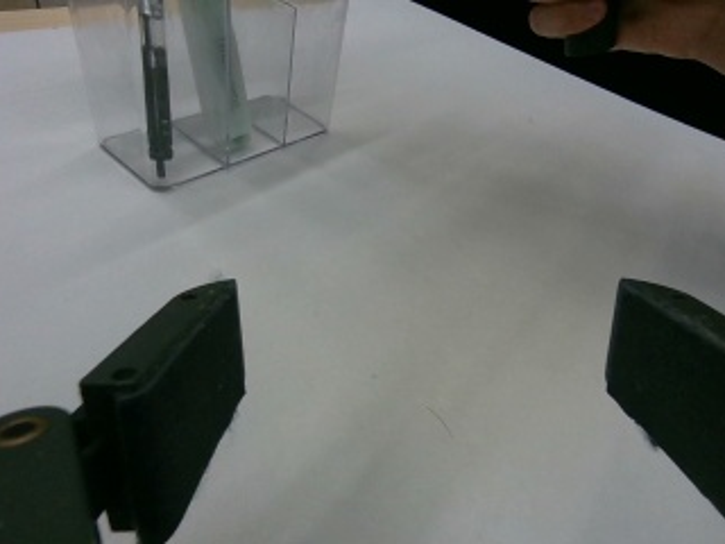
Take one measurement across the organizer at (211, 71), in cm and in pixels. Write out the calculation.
Real span ≈ 13.3 cm
Edges: (87, 94), (334, 94)
Span in pixels = 334 - 87 = 247 px
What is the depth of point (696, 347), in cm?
7.7
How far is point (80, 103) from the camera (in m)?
0.29
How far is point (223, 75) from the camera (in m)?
0.23
